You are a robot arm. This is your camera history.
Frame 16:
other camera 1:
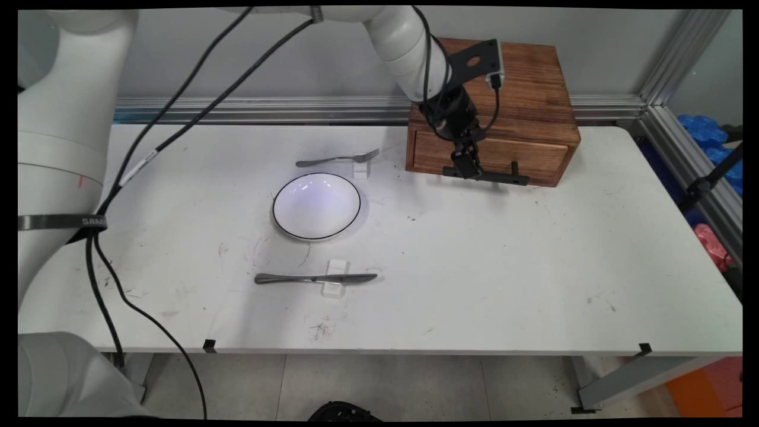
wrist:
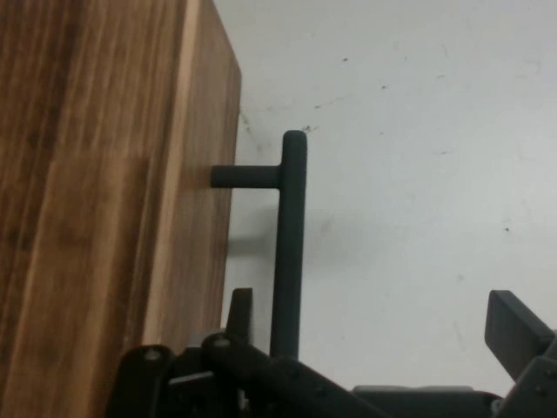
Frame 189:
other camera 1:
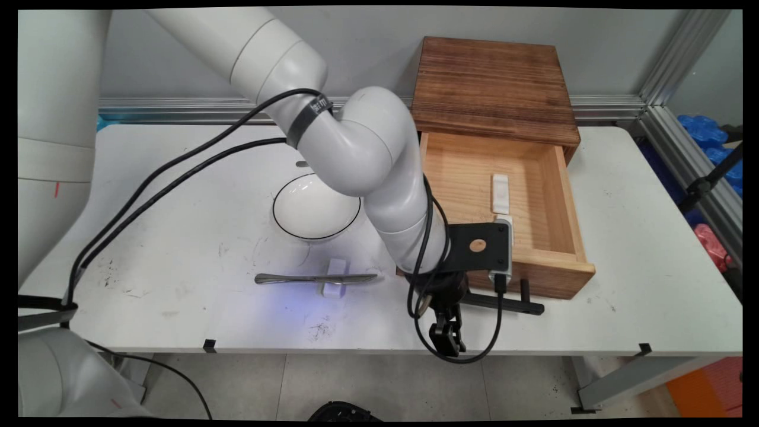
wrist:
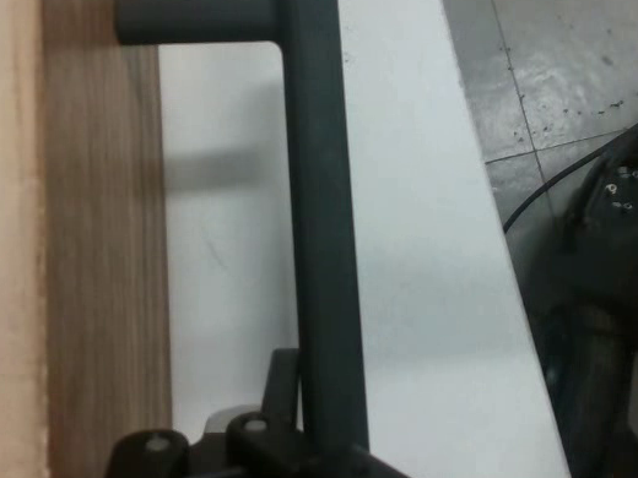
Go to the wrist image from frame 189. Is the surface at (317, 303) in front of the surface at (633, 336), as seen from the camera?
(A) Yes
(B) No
(A)
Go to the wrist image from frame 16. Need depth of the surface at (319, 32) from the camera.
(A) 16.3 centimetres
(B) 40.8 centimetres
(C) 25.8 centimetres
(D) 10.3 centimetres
(B)
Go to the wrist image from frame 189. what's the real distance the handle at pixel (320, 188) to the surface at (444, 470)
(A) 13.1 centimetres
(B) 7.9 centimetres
(A)
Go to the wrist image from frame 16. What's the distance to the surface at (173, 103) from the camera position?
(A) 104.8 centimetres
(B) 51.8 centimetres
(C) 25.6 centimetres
(C)
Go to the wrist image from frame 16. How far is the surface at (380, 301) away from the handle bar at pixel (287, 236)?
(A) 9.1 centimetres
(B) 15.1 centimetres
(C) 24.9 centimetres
(A)
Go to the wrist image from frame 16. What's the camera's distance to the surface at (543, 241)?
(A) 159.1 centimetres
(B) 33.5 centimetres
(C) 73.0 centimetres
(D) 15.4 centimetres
(B)
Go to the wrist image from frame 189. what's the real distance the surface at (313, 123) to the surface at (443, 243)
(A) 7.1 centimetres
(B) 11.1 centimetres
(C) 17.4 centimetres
(B)
